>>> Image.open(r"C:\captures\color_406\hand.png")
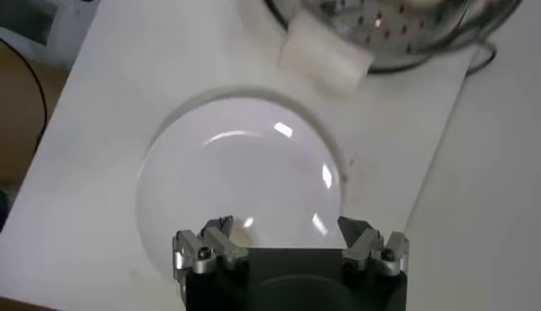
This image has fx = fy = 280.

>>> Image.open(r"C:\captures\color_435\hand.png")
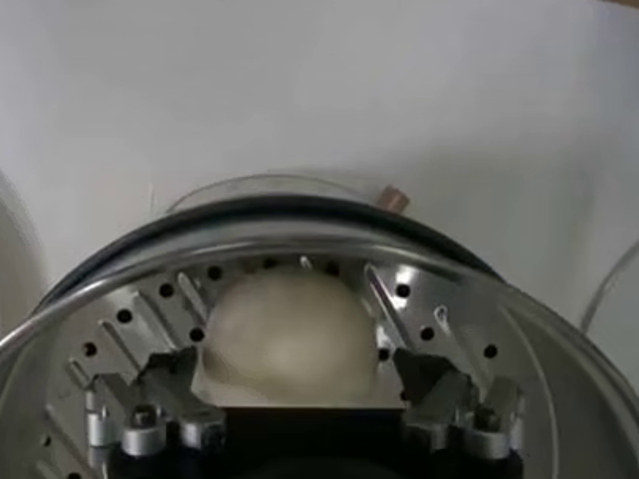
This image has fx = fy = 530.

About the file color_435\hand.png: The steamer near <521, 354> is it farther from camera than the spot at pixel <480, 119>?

no

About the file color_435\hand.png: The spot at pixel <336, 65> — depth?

37.1 centimeters

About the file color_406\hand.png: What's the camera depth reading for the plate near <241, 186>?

45.0 centimeters

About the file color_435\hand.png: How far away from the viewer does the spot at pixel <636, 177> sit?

42.7 centimeters

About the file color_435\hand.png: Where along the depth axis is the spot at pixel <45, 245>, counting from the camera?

35.0 centimeters

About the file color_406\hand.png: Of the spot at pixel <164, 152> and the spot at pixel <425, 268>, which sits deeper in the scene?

the spot at pixel <425, 268>

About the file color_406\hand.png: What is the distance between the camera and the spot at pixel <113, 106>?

40.7 centimeters

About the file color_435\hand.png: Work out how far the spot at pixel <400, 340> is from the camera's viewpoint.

26.7 centimeters

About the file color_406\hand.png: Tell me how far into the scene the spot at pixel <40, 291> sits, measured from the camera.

40.0 centimeters

